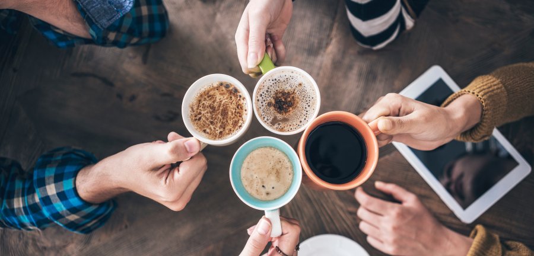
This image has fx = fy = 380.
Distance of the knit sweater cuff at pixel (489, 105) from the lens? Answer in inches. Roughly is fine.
About 19in

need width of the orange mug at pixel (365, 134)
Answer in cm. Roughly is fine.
About 9cm

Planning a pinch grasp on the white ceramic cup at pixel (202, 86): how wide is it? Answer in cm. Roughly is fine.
About 8cm

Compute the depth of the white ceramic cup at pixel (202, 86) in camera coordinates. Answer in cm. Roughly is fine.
About 45cm

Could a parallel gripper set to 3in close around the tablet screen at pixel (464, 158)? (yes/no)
No

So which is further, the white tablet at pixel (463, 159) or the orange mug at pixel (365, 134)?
The white tablet

